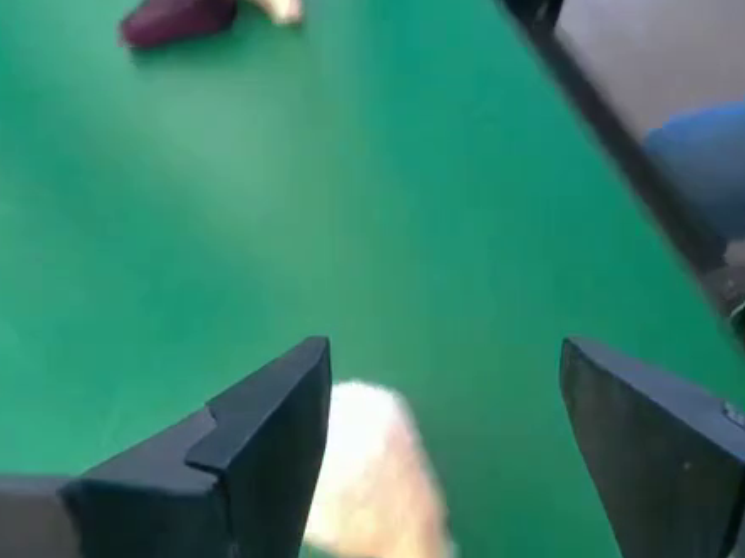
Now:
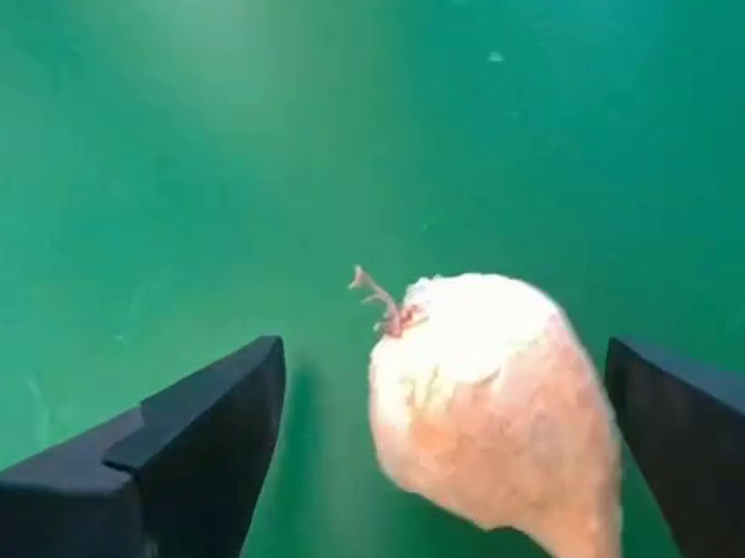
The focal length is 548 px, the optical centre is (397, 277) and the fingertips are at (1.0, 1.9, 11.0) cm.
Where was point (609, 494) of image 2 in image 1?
[434, 533]
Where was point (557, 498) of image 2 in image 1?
[388, 540]
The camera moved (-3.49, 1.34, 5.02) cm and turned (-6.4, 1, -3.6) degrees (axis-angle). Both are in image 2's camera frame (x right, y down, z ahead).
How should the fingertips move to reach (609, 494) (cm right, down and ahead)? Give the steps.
Same point in image 1: (434, 533)
Lens distortion: small
Without the rotation = (434, 533) rotated by (6.4, -1, 3.6) degrees = (409, 463)
Shift in x = 409 - 609 = -200 px
Pixels from centre = 409 - 397 = 12 px
Depth = (focal length × move right - pixels from centre × move ahead) / shift = (548 × (-3.49) - 12 × 5.02) / (-200) = (-1912.52 - 60.24) / (-200) = -1972.76 / (-200) = 9.9 cm
Right of the camera = (x - centre x) × depth / focal length = (609 - 397) × 9.9 / 548 = 3.8 cm
Down from the camera = (y - centre y) × depth / focal length = (494 - 277) × 9.9 / 548 = 3.9 cm
From the fingertips = (right, down, depth) - fingertips = (3.8, 3.9, 9.9) - (1.0, 1.9, 11.0) = (2.8, 2.0, -1.1) cm
Is that point where the fingertips would close? maybe
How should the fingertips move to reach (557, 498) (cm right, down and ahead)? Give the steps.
Same point in image 1: (388, 540)
Lens distortion: small
Without the rotation = (388, 540) rotated by (6.4, -1, 3.6) degrees = (365, 467)
Shift in x = 365 - 557 = -192 px
Pixels from centre = 365 - 397 = -32 px
Depth = (focal length × move right - pixels from centre × move ahead) / shift = (548 × (-3.49) - (-32) × 5.02) / (-192) = (-1912.52 - (-160.64)) / (-192) = -1751.88 / (-192) = 9.1 cm
Right of the camera = (x - centre x) × depth / focal length = (557 - 397) × 9.1 / 548 = 2.7 cm
Down from the camera = (y - centre y) × depth / focal length = (498 - 277) × 9.1 / 548 = 3.7 cm
From the fingertips = (right, down, depth) - fingertips = (2.7, 3.7, 9.1) - (1.0, 1.9, 11.0) = (1.7, 1.8, -1.9) cm
Is that point where the fingertips would close? maybe
